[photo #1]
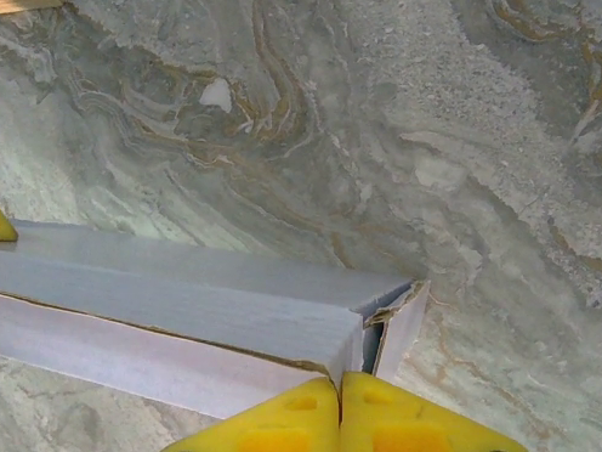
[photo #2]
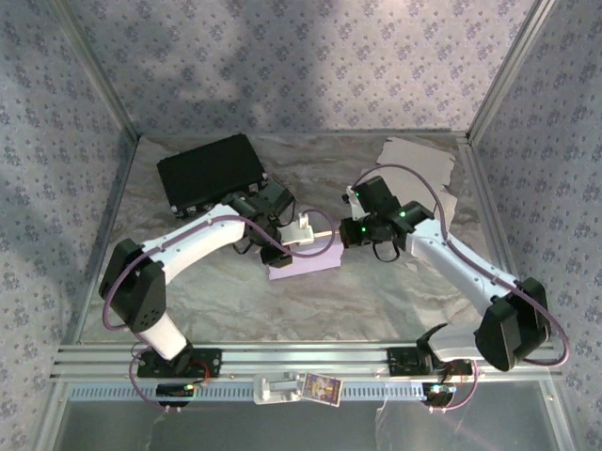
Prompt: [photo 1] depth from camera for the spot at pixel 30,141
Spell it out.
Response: Three hundred twenty-five millimetres.

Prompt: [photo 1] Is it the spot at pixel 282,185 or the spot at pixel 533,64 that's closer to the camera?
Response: The spot at pixel 533,64.

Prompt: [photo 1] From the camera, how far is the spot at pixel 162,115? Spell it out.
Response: Two hundred eighty-eight millimetres.

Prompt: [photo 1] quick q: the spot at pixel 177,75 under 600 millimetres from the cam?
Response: Yes.

